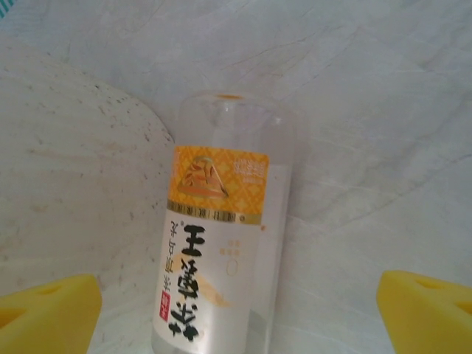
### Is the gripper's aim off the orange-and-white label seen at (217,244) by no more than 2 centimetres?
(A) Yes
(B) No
A

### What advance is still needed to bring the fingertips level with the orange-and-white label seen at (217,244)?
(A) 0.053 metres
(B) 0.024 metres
B

